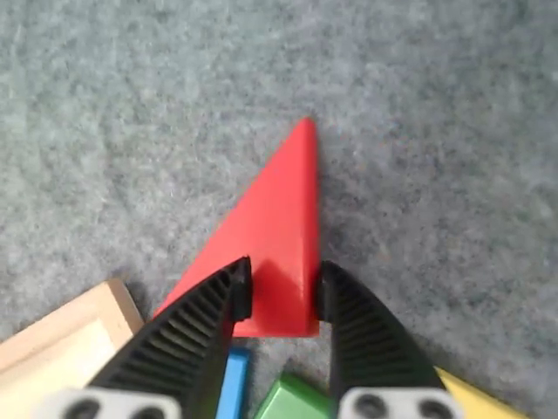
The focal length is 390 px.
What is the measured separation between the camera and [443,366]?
0.420 ft

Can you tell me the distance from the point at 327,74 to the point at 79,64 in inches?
3.72

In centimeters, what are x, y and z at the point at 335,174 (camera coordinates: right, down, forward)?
(2.0, -1.0, 13.1)

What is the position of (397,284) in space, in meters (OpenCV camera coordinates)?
(0.040, 0.026, 0.129)

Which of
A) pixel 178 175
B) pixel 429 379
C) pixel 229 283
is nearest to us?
pixel 429 379

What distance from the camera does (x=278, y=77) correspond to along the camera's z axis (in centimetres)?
13.2

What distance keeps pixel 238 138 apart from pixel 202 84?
0.91 inches

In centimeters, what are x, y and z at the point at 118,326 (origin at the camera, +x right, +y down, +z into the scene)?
(-5.8, 4.5, 14.8)

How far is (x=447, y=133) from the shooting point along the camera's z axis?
0.121 m

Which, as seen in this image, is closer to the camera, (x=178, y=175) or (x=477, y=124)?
(x=477, y=124)

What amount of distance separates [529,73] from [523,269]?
5.7 centimetres

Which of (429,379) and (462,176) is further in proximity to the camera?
(462,176)

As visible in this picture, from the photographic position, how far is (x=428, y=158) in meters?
0.123

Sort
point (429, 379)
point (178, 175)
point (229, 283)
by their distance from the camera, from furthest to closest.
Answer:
point (178, 175) → point (229, 283) → point (429, 379)

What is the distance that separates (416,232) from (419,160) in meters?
0.023

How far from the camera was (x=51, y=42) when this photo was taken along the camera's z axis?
0.505 ft

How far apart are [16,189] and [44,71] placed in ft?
0.160

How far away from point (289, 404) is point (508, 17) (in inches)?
5.43

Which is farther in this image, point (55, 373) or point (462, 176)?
point (55, 373)

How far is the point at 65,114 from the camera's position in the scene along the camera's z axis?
15.4 cm

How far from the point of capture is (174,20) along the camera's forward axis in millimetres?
139

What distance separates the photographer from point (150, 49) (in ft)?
0.470

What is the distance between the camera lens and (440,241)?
124 mm
